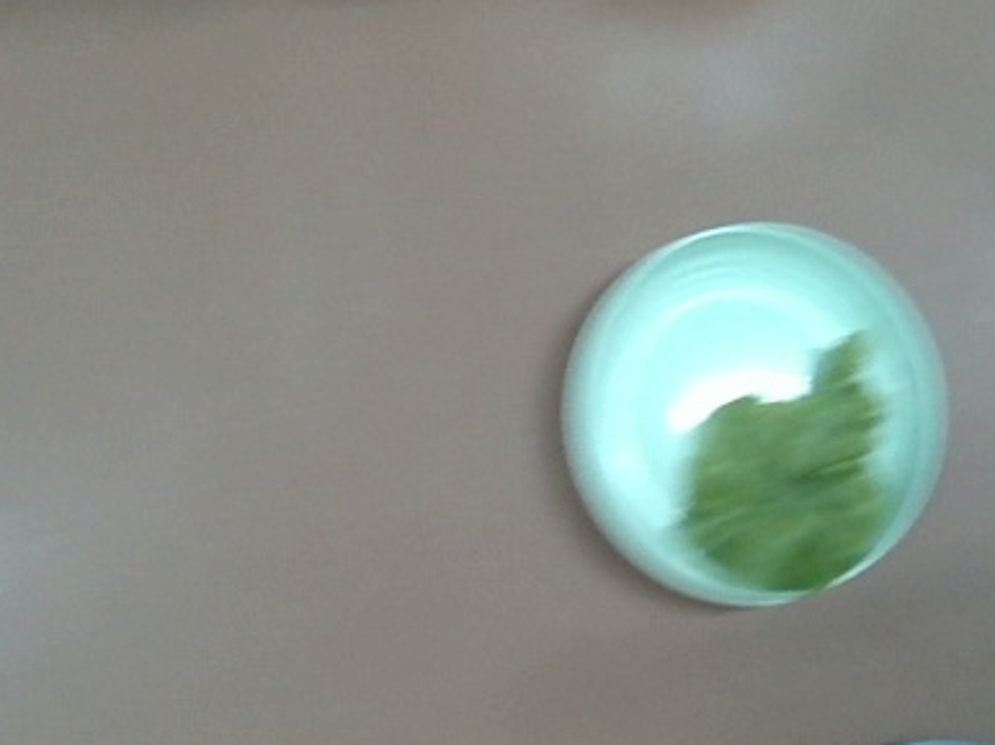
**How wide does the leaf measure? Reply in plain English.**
A grasp on the leaf requires a jaw opening of about 11.4 cm.

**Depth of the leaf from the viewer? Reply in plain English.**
The distance between the lens and the leaf is 53.2 cm.

